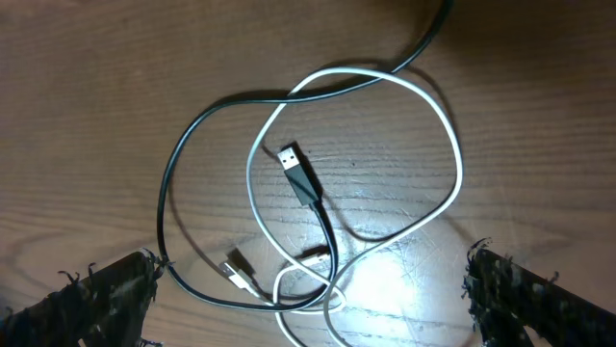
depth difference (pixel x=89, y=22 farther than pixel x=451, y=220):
35 mm
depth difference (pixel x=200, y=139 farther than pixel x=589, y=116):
66 mm
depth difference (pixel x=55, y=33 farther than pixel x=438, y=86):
61 mm
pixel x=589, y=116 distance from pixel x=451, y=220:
86 mm
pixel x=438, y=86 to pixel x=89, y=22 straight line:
245 mm
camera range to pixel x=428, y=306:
209 mm
